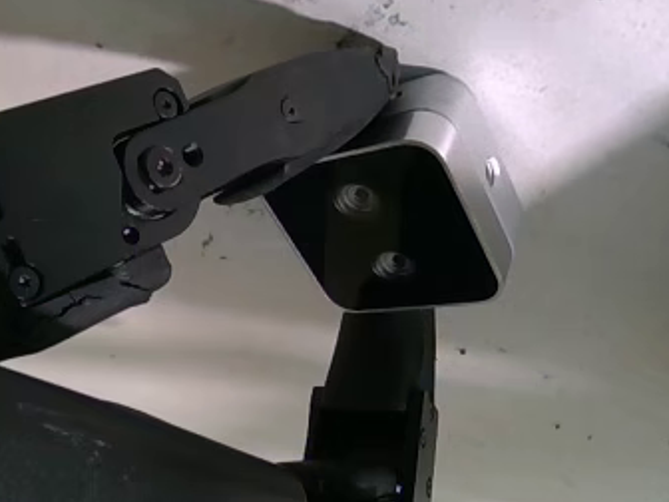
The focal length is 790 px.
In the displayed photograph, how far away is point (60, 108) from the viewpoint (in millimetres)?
87

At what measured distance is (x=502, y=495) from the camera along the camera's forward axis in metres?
0.32

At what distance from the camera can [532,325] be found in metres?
0.21

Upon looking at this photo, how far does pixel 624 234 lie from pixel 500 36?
0.06 meters

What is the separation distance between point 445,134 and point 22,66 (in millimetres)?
109

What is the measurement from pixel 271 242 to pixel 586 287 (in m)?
0.08

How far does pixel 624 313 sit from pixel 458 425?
9.3 cm

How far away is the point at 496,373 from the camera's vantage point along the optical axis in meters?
0.24

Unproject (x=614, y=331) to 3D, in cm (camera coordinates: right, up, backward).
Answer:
(7.0, -2.1, -20.6)

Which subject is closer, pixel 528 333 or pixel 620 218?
pixel 620 218

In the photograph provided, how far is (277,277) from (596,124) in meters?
0.11

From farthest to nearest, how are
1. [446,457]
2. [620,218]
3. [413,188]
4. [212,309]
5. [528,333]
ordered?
1. [446,457]
2. [212,309]
3. [528,333]
4. [620,218]
5. [413,188]

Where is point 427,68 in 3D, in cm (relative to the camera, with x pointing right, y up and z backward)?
(1.7, 3.5, -15.3)

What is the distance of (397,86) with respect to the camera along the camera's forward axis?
146 millimetres

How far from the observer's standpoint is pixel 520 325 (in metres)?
0.21

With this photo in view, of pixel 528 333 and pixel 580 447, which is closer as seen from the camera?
pixel 528 333

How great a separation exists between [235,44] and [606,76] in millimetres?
71

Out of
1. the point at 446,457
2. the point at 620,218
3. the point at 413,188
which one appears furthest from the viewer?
the point at 446,457

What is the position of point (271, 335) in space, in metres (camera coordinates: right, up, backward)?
(-0.021, -0.028, -0.261)

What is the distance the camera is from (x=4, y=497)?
5.9 centimetres

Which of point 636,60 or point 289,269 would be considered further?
point 289,269

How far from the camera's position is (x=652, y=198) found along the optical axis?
16.5 cm

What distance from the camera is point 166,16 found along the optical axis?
159mm
